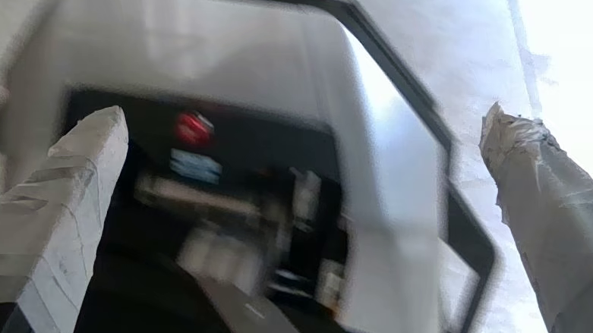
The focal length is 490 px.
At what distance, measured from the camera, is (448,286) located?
51.0 cm

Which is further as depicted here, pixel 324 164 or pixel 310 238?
pixel 310 238

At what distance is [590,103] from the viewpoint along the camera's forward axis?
2.055 ft

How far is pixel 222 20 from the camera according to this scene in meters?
0.398

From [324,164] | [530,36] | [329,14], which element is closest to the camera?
[329,14]

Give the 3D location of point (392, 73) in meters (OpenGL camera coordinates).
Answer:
(0.079, 0.077, -0.404)

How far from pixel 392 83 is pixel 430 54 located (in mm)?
272

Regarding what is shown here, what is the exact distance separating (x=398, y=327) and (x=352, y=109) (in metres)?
0.241

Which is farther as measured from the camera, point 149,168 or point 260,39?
point 149,168

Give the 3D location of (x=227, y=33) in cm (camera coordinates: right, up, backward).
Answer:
(-5.8, 11.1, -40.1)

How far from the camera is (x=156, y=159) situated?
485 mm

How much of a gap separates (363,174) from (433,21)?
287 millimetres

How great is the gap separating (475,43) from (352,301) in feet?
1.173

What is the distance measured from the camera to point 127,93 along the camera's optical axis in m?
0.450

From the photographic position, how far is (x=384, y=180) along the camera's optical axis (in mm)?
444

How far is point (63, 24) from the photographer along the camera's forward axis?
0.430 meters

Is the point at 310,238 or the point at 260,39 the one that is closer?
the point at 260,39

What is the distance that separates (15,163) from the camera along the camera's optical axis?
518 mm

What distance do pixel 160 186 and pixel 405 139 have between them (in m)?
0.259

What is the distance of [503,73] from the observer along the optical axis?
0.634 m

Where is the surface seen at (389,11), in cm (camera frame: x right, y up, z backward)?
(11.9, 20.0, -62.8)

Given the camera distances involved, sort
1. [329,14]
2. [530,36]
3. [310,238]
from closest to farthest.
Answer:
[329,14] → [310,238] → [530,36]

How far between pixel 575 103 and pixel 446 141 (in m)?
0.292
